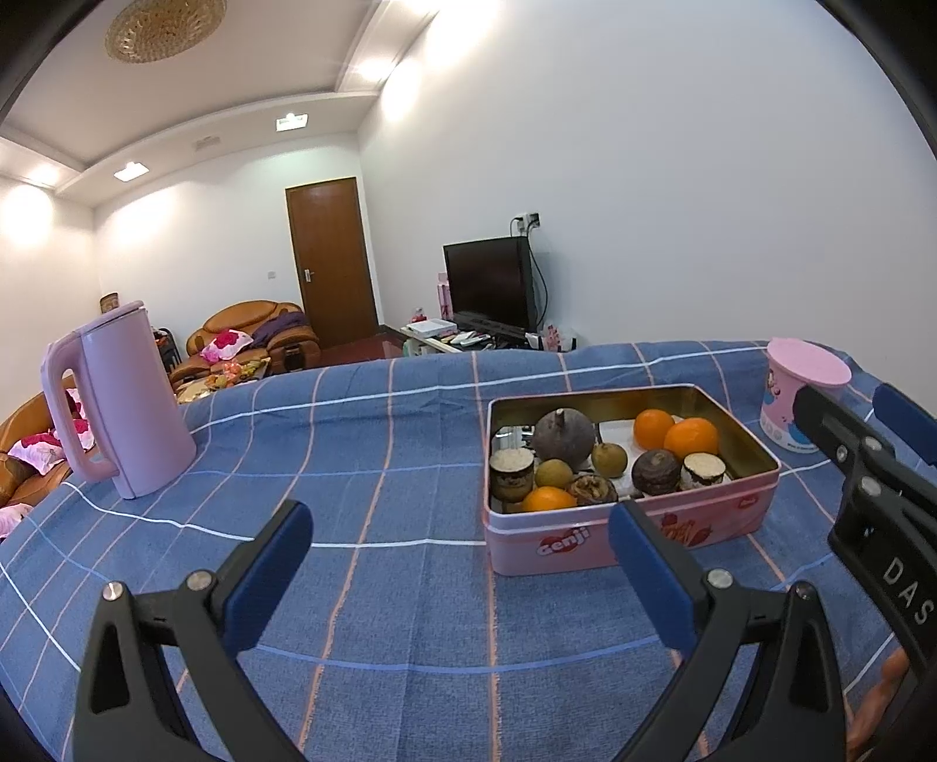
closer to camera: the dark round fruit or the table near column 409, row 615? table
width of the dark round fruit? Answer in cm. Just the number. 4.9
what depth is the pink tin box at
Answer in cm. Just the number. 18.1
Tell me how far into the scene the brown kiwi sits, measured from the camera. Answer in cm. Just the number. 24.9
